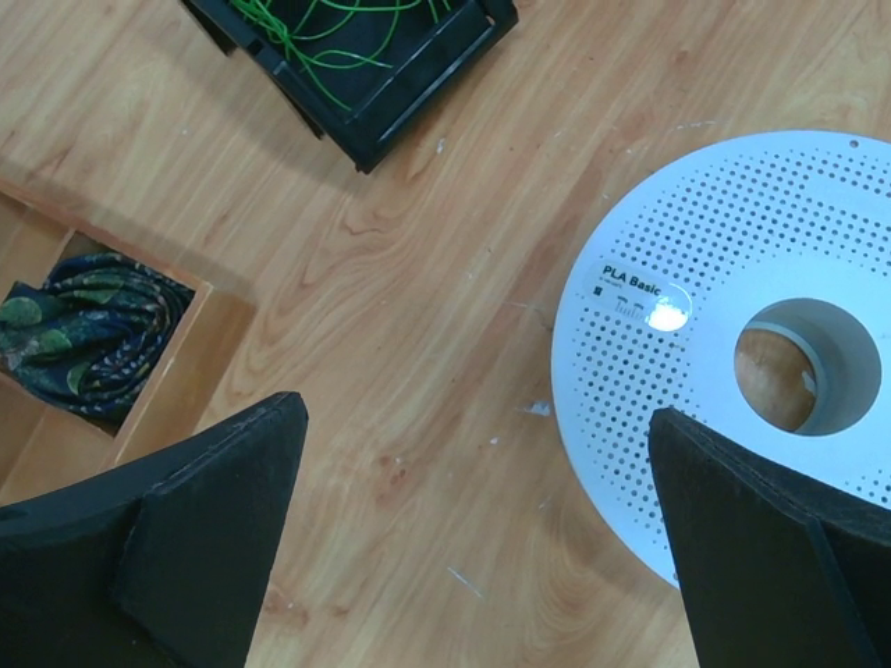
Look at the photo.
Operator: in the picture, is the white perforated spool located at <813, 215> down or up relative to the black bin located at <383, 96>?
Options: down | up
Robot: down
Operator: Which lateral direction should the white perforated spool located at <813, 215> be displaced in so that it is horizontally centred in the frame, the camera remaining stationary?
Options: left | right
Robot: left
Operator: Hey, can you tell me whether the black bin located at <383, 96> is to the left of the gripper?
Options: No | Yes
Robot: Yes
